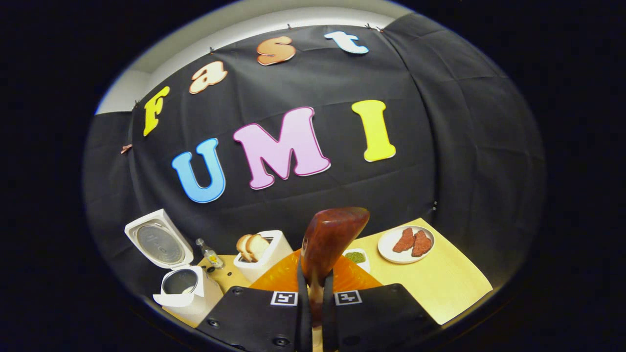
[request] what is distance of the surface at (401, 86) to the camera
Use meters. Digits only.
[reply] 0.560
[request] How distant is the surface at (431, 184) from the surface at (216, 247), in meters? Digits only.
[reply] 1.243
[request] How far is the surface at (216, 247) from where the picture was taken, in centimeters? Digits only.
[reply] 66.7
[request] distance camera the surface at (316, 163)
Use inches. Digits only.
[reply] 24.1
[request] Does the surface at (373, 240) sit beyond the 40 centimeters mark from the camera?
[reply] yes
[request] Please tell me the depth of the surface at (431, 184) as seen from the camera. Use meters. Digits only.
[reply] 0.667
